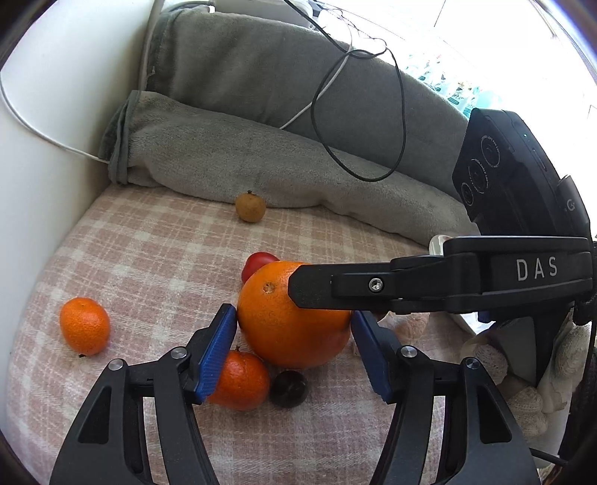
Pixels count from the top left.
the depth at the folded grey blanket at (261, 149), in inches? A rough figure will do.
9 in
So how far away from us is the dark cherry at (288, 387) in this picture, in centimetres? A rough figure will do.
11 cm
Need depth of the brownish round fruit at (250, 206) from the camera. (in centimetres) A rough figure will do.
21 cm
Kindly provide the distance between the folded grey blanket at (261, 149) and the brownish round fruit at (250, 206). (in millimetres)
68 mm
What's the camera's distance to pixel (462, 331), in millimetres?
211 mm
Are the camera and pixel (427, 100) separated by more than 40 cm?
no
